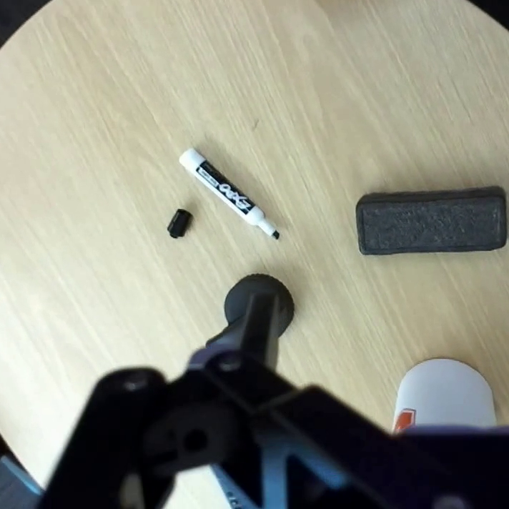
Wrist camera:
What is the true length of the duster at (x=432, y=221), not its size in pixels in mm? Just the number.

123

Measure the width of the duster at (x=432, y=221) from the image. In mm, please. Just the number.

52

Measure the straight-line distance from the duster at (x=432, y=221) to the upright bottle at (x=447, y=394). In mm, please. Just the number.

149

